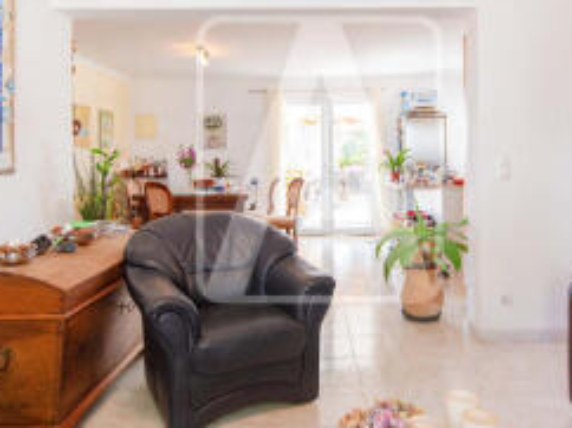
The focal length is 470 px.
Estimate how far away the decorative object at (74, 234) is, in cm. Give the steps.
Opposite edges: (52, 241), (99, 231)
Physical size ≈ 25.6 cm
Size in the image = sqrt((99 - 52)^2 + (241 - 231)^2) = 48 px
Depth = focal length * physical size / size in the image = 470 * 25.6 / 48 = 250.7 cm
